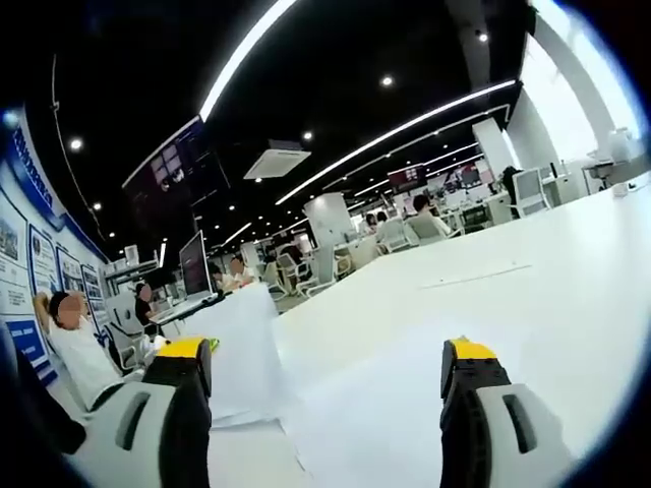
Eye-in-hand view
depth separation the surface at (x=301, y=332) to the surface at (x=183, y=266): 35.5cm
depth separation the surface at (x=451, y=317) to the surface at (x=285, y=325): 29.0cm
depth separation the surface at (x=342, y=294) to the surface at (x=439, y=127): 335.0cm
the surface at (x=241, y=325) camera range: 32.7cm
